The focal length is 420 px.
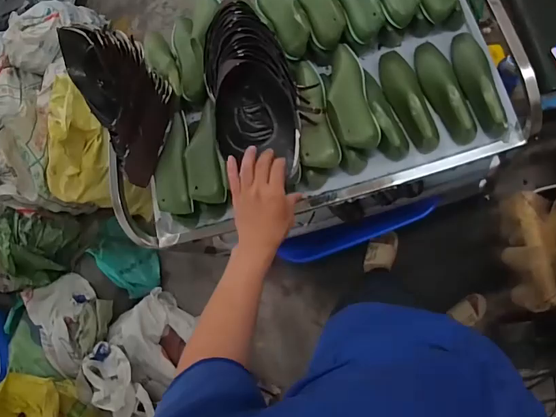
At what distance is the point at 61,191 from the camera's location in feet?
5.117

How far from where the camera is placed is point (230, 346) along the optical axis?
57.3 cm

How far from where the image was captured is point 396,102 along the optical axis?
0.840m

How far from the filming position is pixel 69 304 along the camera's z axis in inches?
70.28

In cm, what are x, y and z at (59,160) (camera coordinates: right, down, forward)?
(-88.8, -15.3, 151.7)

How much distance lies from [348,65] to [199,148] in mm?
365

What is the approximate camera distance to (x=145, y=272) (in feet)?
5.924

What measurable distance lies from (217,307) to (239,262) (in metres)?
0.078

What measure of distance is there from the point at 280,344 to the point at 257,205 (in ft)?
3.784

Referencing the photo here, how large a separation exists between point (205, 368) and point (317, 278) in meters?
1.202

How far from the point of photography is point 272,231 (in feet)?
2.103

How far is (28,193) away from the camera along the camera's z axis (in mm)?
1602

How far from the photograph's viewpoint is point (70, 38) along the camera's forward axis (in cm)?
81.6

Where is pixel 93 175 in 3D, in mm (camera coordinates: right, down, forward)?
(-726, -101, 1534)

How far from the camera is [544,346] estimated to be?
1.361 m

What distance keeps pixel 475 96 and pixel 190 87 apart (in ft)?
2.069

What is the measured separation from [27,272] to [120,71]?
1.420 meters

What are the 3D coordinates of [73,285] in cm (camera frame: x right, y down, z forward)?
(-101.2, 40.4, 186.8)
